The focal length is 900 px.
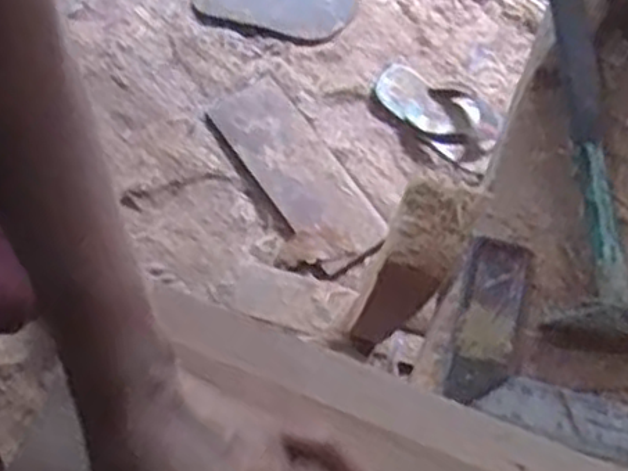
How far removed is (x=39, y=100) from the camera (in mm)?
423

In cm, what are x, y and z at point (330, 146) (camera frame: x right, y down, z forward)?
(2.6, -14.0, 141.1)

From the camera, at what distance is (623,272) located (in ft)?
1.98

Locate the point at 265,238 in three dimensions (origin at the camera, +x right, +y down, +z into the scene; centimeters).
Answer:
(-7.5, 0.5, 137.7)

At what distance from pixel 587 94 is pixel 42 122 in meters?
0.38

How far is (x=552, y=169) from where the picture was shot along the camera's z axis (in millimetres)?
639

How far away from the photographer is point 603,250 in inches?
23.91

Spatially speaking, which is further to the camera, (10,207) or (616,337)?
(616,337)

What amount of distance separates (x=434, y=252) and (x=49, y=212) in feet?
0.96

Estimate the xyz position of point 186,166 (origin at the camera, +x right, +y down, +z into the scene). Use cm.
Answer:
(-20.0, -10.7, 140.0)

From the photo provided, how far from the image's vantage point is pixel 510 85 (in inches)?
56.27

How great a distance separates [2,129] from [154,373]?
140 mm

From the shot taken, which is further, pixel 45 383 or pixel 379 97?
pixel 379 97

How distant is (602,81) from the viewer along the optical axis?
2.111ft

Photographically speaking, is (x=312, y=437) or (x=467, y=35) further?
(x=467, y=35)

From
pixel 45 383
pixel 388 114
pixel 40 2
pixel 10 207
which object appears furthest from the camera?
pixel 388 114

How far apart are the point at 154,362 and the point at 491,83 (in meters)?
1.09

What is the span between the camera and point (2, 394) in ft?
4.20

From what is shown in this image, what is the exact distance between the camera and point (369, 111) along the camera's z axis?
143.1 centimetres

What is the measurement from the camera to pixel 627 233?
2.074 ft

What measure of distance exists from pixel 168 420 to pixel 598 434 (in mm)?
296

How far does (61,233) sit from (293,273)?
0.93m

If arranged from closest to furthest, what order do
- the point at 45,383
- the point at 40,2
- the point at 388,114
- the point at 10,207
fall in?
1. the point at 40,2
2. the point at 10,207
3. the point at 45,383
4. the point at 388,114
